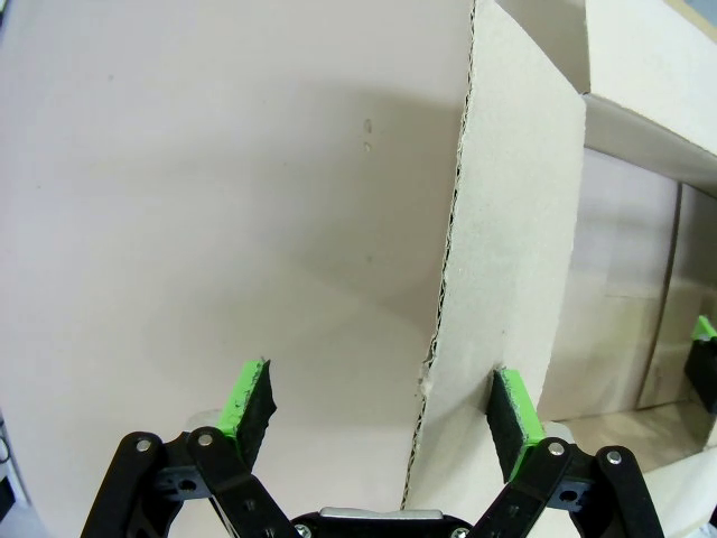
checking depth order, the spot at (14,361) or the spot at (485,341) nearer the camera?
The spot at (485,341)

What's the camera depth reading for the spot at (536,120)?
About 13.1 cm

Does the camera see the spot at (424,226) from a shorter distance than the spot at (534,182)? Answer yes or no.
No

Depth reading at the spot at (375,429)?
About 31.0 cm

How much distance separates the camera from the spot at (486,379)?
About 13.8 cm

